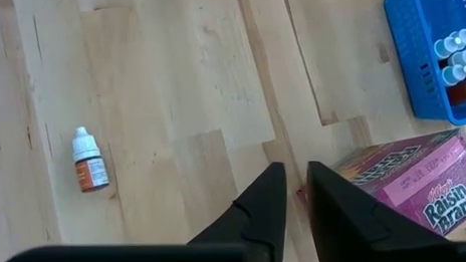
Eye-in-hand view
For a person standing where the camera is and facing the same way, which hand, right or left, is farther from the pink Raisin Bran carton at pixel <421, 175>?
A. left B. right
A
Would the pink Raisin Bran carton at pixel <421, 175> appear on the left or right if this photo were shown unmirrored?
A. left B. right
B
